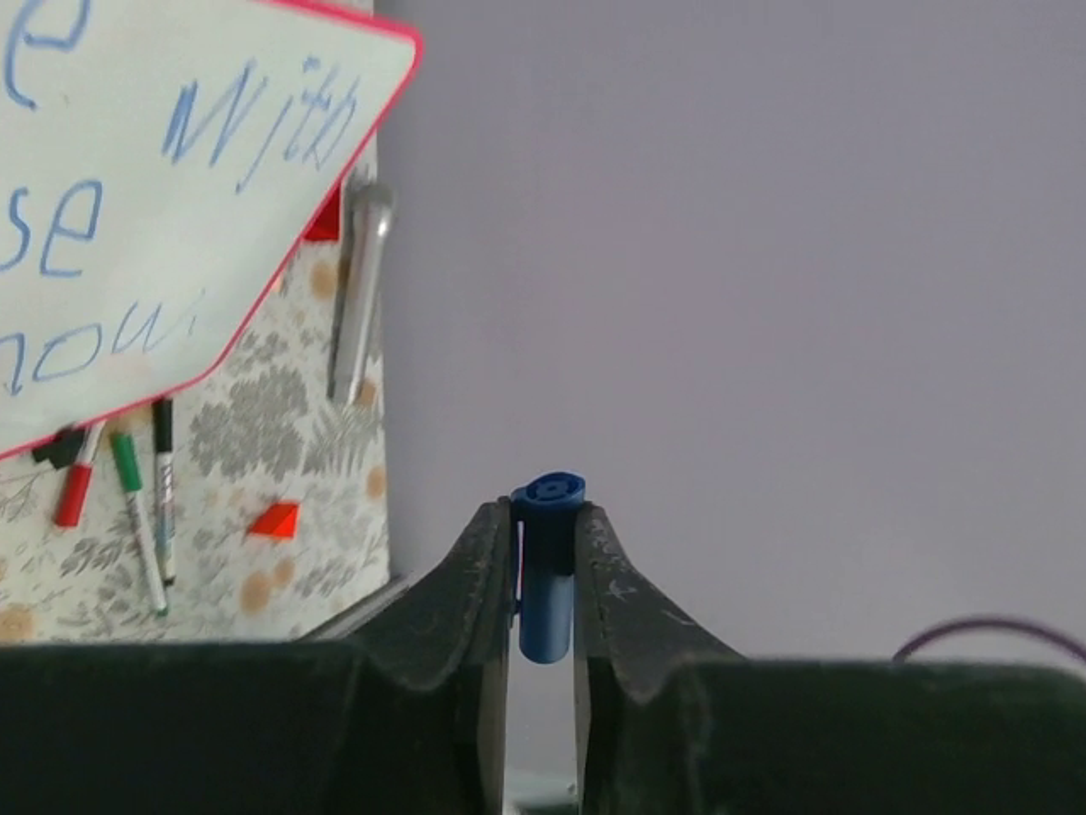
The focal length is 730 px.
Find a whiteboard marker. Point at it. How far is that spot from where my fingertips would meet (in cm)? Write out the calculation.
Where the fingertips would meet: at (537, 507), depth ≈ 14.9 cm
Whiteboard marker: at (77, 476), depth ≈ 46.7 cm
Forward = object depth − fingertip depth = 46.7 − 14.9 = 31.8 cm
Right of the fingertips ≈ -30.2 cm
Down from the fingertips ≈ 2.1 cm
Distance = √(forward² + right² + down²) = √(31.8² + (-30.2)² + 2.1²) = 43.9 cm
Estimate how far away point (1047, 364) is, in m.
0.68
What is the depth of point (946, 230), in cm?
68.8
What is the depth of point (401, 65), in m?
0.41
